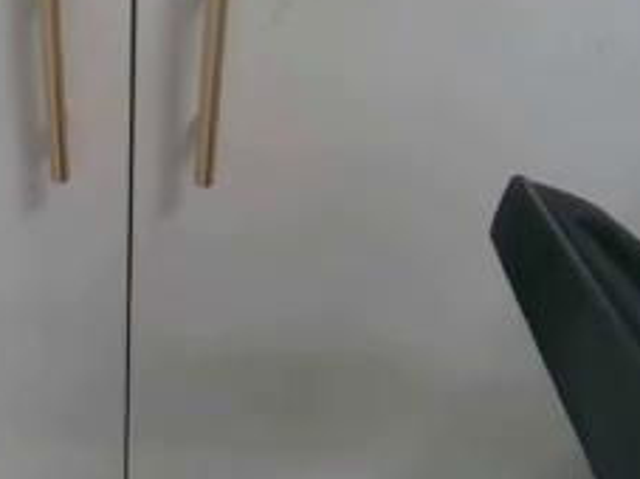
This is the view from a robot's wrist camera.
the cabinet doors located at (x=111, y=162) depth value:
51 cm
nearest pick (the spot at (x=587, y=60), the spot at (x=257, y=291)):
The spot at (x=587, y=60)
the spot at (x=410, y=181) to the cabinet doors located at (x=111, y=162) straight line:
17 cm
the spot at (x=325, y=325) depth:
64 cm
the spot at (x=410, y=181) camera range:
56 cm
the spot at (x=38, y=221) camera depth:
53 cm
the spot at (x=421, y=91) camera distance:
51 cm
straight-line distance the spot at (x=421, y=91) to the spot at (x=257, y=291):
17 cm
